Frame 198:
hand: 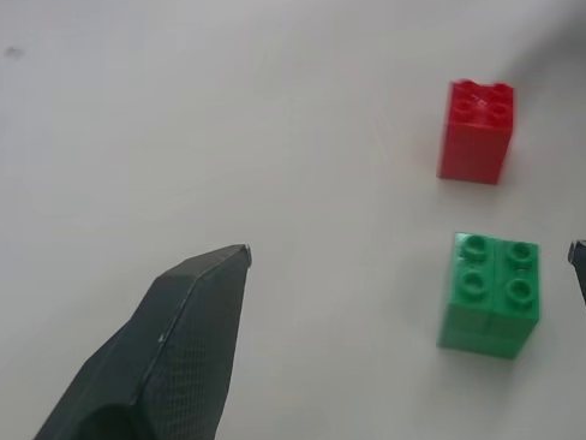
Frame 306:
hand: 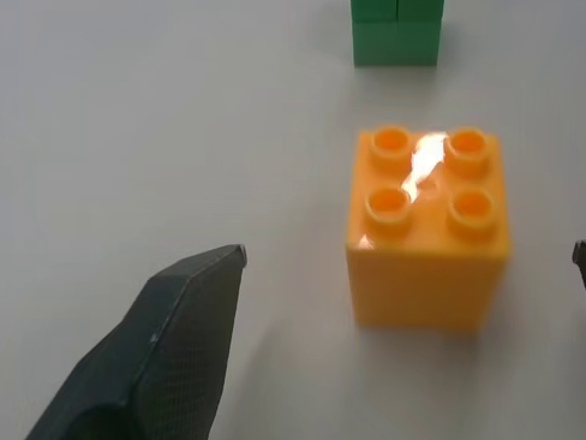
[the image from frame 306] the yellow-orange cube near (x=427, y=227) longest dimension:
4.5 centimetres.
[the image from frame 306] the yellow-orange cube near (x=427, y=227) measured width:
3.1 centimetres.
